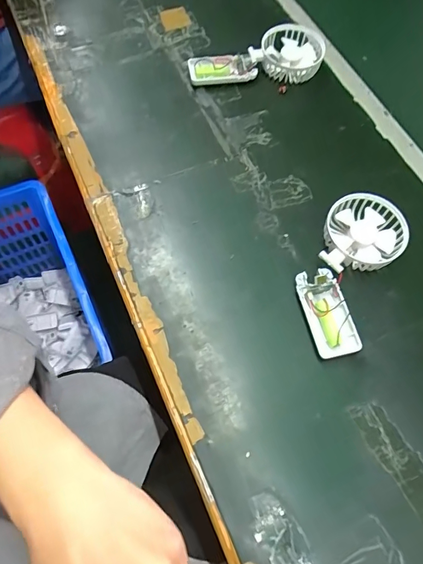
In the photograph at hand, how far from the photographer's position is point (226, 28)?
2.009 feet

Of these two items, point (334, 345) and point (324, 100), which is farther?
point (324, 100)

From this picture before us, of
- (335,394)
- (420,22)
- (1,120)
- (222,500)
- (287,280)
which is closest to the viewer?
(222,500)

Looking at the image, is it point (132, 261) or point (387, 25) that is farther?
point (387, 25)

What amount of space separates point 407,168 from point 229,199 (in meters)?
0.247

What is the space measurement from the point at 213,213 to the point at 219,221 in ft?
0.042

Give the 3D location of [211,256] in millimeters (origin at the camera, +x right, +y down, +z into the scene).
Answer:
(0, -30, 463)

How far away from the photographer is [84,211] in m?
1.100

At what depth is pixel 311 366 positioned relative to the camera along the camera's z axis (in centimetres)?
41.1

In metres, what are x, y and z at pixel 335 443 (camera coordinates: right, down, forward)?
(0.119, 0.155, 0.383)

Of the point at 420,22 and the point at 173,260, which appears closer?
the point at 173,260

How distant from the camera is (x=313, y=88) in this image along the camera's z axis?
22.69 inches

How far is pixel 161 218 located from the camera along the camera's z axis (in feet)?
1.587

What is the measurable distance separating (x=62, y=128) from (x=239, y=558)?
0.529 meters

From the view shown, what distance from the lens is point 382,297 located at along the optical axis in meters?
0.447

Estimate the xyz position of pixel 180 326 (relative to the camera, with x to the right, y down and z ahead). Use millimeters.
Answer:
(-33, 47, 425)

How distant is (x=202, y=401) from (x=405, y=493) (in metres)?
0.204

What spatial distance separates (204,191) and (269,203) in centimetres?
8.2

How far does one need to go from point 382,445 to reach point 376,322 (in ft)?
0.411

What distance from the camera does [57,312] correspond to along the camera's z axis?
3.418 feet

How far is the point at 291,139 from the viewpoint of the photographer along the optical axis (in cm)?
54.0

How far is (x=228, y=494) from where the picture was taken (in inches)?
14.33

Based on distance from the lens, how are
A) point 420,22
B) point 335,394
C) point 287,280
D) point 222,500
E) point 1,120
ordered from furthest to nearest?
point 1,120, point 420,22, point 287,280, point 335,394, point 222,500
